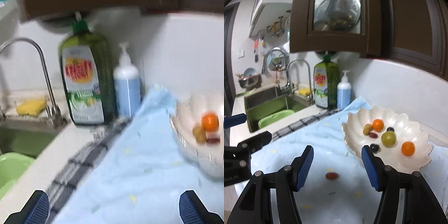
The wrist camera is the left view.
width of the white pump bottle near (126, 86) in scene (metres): 0.06
